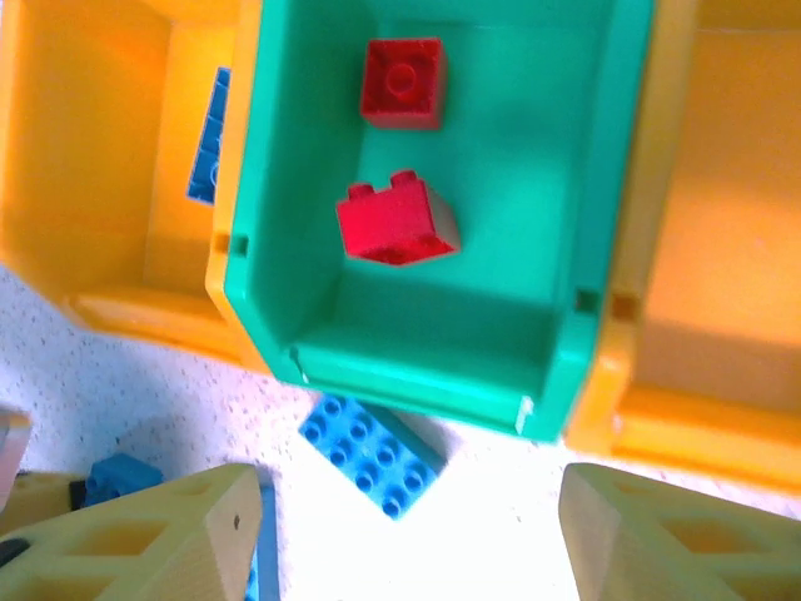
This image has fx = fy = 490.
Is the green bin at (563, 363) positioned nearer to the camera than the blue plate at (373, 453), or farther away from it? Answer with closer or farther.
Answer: Closer.
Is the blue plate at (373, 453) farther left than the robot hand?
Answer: Yes.
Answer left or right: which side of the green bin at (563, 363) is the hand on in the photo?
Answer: Left.
